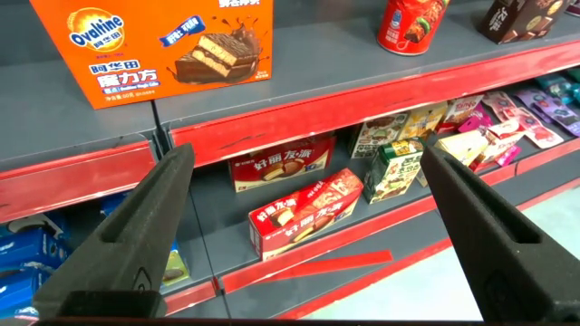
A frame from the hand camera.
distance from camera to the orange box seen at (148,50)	10.5 inches
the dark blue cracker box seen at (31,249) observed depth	18.0 inches
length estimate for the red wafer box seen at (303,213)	10.2 inches
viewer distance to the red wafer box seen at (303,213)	22.9 inches
